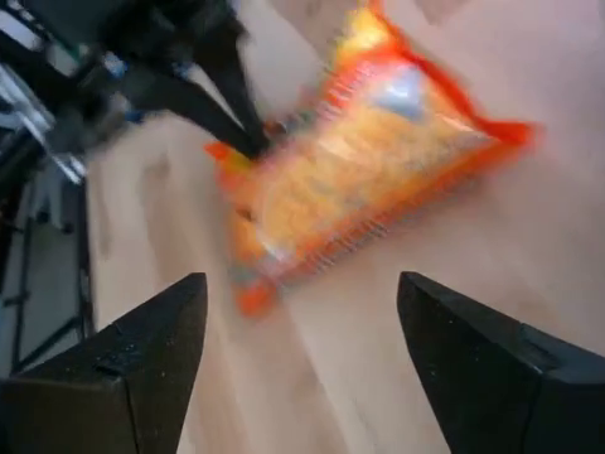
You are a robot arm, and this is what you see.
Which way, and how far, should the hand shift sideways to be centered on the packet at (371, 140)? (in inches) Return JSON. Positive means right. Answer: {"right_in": 1.2}
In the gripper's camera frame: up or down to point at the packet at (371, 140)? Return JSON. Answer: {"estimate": "up"}
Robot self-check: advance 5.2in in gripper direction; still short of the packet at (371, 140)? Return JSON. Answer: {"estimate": false}
